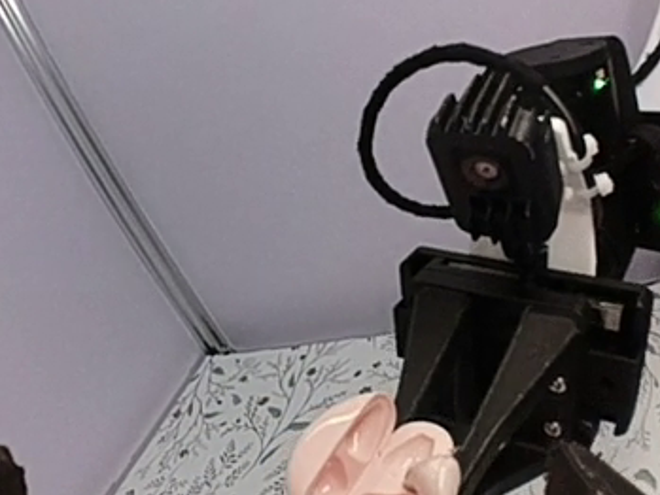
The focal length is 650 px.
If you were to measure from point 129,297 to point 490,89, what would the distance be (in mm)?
827

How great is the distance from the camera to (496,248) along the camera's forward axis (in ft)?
0.81

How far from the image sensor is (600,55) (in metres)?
0.26

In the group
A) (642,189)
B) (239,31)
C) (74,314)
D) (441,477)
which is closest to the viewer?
(441,477)

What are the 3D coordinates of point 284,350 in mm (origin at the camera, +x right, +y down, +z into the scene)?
(-64, 148, 919)

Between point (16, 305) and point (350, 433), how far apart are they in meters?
0.70

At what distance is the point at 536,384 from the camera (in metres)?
0.20

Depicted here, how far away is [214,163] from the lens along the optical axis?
33.52 inches

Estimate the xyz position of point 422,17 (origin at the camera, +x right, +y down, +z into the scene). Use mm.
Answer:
(101, -242, 651)

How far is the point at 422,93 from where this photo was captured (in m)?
0.69

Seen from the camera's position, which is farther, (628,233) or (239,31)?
(239,31)

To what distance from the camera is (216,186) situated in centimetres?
87.4

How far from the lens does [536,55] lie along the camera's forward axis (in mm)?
275

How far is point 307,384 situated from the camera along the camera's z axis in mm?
829

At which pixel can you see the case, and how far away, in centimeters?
[354,492], 17.6 centimeters

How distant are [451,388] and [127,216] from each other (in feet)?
2.61

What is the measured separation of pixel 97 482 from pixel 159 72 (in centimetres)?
55.8

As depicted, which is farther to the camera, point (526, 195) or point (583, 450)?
point (526, 195)
